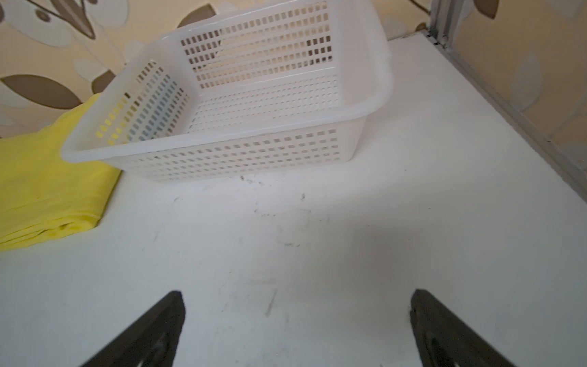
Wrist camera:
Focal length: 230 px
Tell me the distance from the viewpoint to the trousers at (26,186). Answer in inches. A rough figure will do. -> About 16in from the camera.
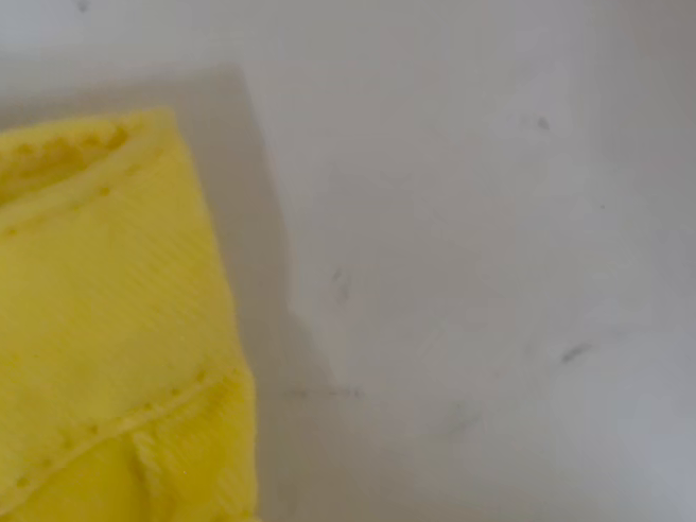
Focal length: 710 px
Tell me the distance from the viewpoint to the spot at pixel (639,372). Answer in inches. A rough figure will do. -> About 5in from the camera.
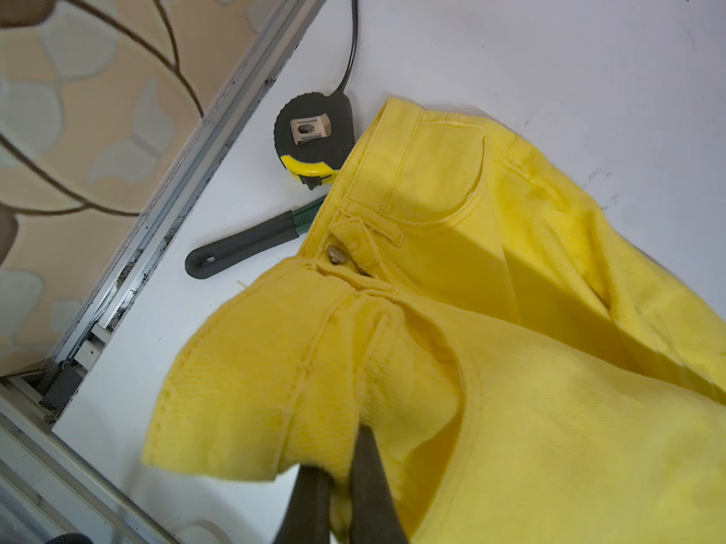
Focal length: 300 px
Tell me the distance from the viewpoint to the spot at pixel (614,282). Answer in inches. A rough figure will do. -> About 10in from the camera.
